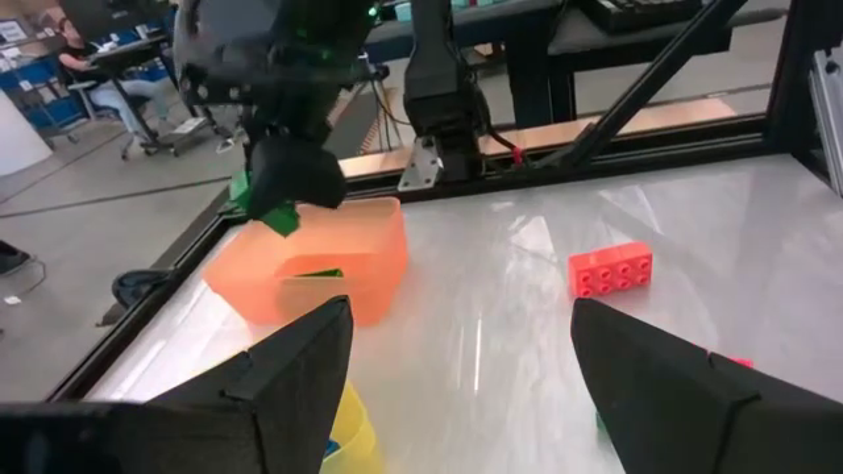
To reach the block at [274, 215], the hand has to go left.
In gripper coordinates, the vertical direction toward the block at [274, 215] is down.
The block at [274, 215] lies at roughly 293 mm from the camera.
